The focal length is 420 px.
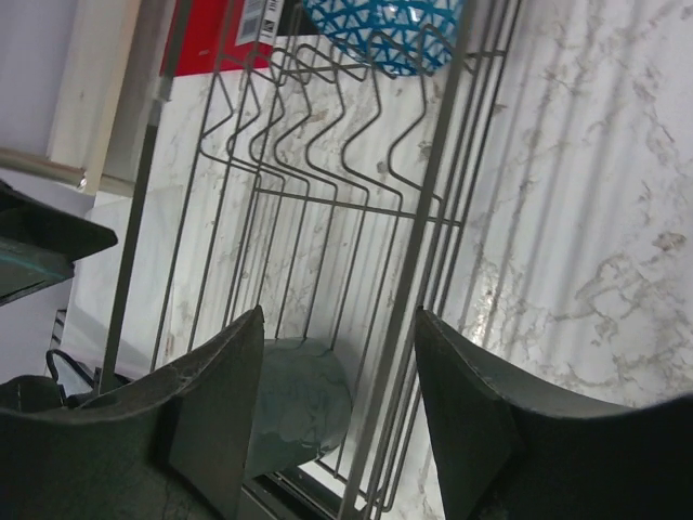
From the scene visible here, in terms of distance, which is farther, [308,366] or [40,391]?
[40,391]

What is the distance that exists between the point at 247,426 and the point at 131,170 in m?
0.593

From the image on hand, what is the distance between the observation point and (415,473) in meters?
0.287

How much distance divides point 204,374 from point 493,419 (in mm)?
58

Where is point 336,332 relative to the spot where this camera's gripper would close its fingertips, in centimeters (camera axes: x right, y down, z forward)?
(-0.5, 3.7, 19.4)

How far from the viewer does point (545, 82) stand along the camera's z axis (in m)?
0.261

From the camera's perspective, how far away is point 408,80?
325 mm

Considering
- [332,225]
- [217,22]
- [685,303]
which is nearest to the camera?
[685,303]

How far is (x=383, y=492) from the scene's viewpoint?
29.8cm

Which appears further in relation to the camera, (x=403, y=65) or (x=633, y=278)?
(x=403, y=65)

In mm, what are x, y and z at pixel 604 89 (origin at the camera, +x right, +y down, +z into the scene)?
(149, -98, 240)

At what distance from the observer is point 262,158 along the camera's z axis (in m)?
0.384

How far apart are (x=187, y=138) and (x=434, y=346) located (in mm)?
493

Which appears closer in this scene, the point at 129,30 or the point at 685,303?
the point at 685,303

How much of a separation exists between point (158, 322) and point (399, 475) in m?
0.356

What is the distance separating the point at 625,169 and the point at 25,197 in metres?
0.394

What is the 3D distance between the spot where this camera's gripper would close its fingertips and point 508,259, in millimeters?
157

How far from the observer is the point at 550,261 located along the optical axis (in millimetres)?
248

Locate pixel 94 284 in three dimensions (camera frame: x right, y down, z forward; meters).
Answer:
(-0.387, 0.036, 0.650)

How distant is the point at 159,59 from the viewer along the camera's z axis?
0.594 metres

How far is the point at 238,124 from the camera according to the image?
1.478ft

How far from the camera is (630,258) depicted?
22.3 centimetres

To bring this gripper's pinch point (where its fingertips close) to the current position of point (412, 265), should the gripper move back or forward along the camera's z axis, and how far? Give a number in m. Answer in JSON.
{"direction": "forward", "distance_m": 0.034}

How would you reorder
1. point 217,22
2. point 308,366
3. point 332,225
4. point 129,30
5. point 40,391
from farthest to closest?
point 129,30 → point 217,22 → point 40,391 → point 332,225 → point 308,366

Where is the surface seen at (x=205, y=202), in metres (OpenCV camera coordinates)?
(-0.159, -0.067, 0.483)

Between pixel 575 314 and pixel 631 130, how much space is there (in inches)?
4.15

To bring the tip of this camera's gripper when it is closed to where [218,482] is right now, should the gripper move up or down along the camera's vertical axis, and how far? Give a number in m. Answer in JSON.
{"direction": "down", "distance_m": 0.029}
